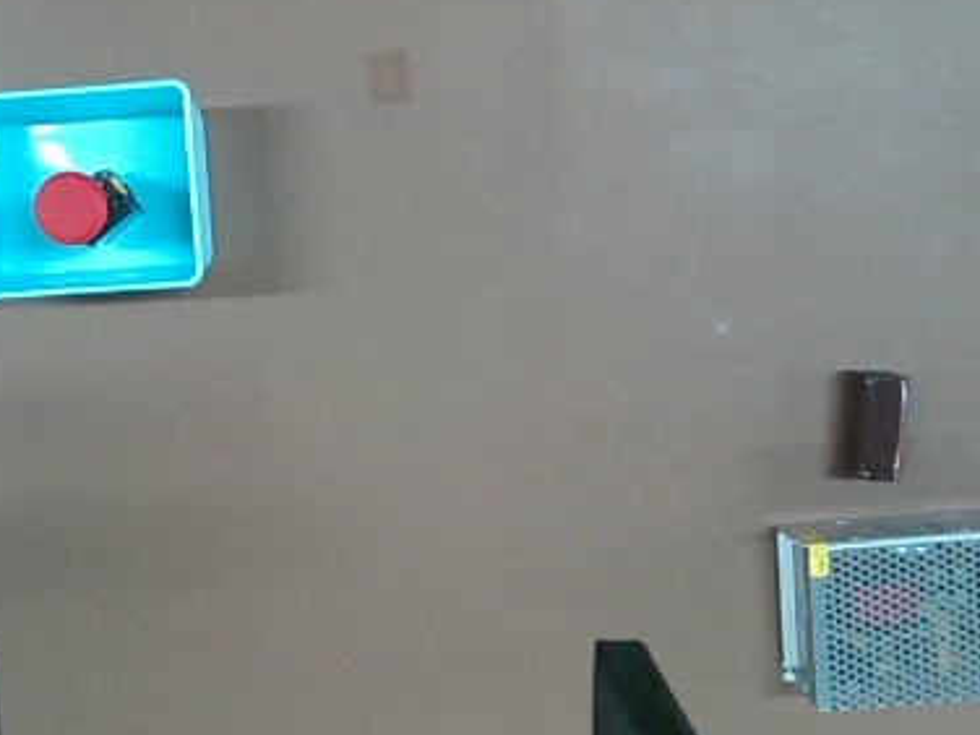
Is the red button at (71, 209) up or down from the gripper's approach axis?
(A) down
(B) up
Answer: (B)
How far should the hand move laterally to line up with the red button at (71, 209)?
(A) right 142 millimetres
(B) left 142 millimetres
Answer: (B)
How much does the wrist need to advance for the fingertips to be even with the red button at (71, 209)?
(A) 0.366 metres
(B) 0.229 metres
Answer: (A)
